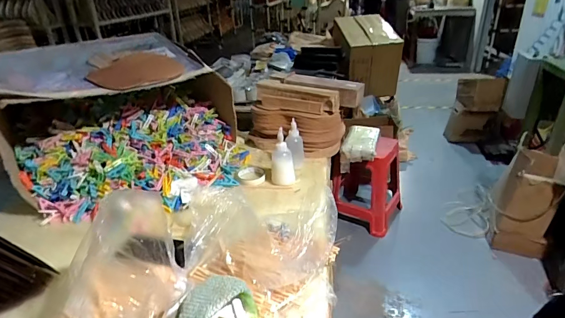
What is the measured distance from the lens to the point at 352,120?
2585 mm

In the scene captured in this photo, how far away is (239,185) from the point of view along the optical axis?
3.346 ft

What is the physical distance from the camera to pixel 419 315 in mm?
1561

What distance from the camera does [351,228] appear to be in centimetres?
212.1

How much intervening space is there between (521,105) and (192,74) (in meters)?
2.269

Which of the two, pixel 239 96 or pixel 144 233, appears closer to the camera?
pixel 144 233

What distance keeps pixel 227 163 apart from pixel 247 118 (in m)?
0.841

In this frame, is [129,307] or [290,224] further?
[290,224]

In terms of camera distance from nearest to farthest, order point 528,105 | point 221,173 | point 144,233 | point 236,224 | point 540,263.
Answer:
1. point 236,224
2. point 144,233
3. point 221,173
4. point 540,263
5. point 528,105

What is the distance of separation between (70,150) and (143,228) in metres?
0.380

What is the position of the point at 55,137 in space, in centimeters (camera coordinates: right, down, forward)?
(-65.6, -6.3, 104.1)

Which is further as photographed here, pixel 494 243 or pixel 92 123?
pixel 494 243

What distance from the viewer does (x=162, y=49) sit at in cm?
127.3

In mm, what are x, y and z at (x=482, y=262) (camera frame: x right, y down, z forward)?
(1000, 514, 1797)

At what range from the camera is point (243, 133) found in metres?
1.348

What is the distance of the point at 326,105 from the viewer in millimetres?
1109

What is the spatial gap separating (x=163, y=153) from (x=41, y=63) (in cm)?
43.3

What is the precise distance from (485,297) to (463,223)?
520 millimetres

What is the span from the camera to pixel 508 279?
1689mm

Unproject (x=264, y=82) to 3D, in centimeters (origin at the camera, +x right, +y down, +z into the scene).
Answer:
(-6.1, -25.7, 121.1)

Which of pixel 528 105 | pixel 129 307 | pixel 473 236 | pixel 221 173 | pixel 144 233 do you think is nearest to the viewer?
pixel 129 307

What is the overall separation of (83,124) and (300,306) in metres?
0.851

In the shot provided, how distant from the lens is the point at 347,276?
1.743 m
